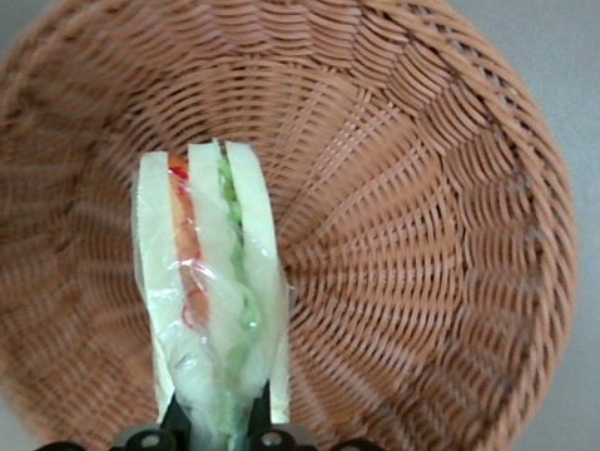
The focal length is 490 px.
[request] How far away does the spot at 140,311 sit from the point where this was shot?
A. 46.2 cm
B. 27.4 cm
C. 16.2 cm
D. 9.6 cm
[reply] B. 27.4 cm
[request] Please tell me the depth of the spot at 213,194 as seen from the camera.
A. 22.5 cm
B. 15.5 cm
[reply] B. 15.5 cm
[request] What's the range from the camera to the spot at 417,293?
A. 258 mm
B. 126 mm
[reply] A. 258 mm
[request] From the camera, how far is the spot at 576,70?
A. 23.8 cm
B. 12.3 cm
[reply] A. 23.8 cm
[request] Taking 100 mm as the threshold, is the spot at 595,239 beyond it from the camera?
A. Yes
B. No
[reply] A. Yes
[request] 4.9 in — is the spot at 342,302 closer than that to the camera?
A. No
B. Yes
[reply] A. No
